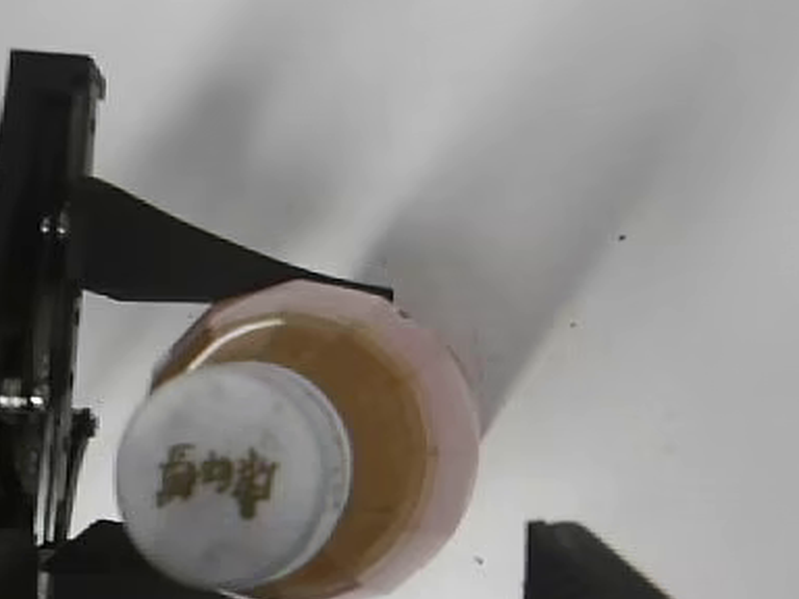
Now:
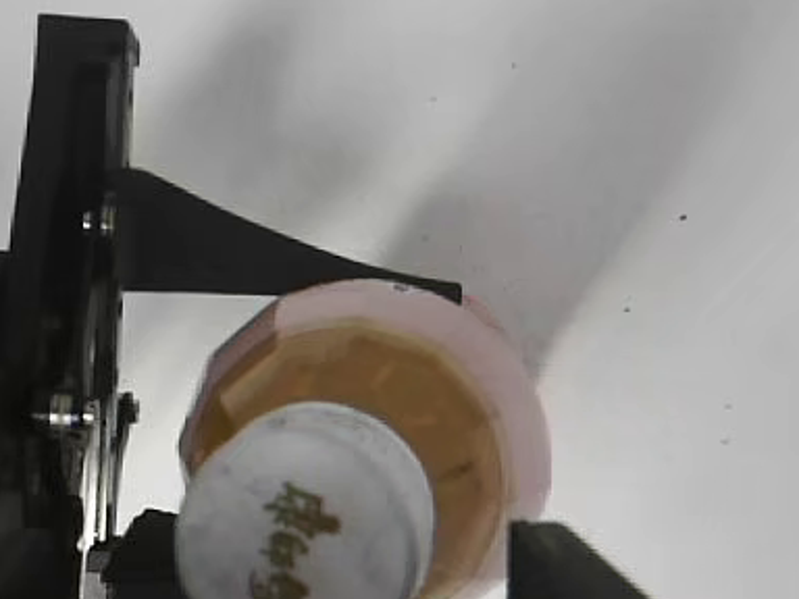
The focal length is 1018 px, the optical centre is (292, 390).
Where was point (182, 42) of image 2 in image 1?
[155, 86]
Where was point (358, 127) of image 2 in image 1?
[324, 163]
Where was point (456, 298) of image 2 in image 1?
[387, 299]
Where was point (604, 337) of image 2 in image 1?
[557, 360]
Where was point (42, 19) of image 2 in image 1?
[14, 54]
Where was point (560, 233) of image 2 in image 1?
[514, 262]
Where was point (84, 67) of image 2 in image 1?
[50, 97]
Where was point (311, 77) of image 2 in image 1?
[279, 117]
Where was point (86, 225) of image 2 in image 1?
[44, 229]
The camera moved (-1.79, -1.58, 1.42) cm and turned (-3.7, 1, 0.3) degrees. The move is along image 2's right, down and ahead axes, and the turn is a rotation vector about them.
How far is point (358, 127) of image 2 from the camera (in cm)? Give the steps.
Same point in image 1: (324, 163)
Lens distortion: small
Corrected for the turn = (324, 163) rotated by (3.7, -1, -0.3) degrees = (305, 93)
Disparity in x = 305 - 358 = -53 px
Pixels from centre = 305 - 292 = 13 px
Depth = (focal length * move right - pixels from centre * move ahead) / disparity = (1018 * (-1.79) - 13 * 1.42) / (-53) = (-1822.22 - 18.46) / (-53) = -1840.68 / (-53) = 34.7 cm
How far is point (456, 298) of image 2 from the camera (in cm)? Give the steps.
Same point in image 1: (387, 299)
Lens distortion: small
Corrected for the turn = (387, 299) rotated by (3.7, -1, -0.3) degrees = (369, 232)
Disparity in x = 369 - 456 = -87 px
Pixels from centre = 369 - 292 = 77 px
Depth = (focal length * move right - pixels from centre * move ahead) / disparity = (1018 * (-1.79) - 77 * 1.42) / (-87) = (-1822.22 - 109.34) / (-87) = -1931.56 / (-87) = 22.2 cm
